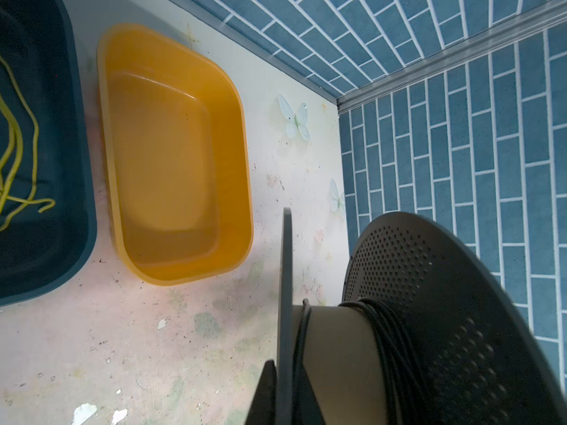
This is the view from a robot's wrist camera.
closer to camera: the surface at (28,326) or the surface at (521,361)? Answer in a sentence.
The surface at (521,361) is nearer.

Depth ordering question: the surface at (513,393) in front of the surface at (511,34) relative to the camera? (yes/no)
yes

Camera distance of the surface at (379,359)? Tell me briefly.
Close to 10.8 centimetres.

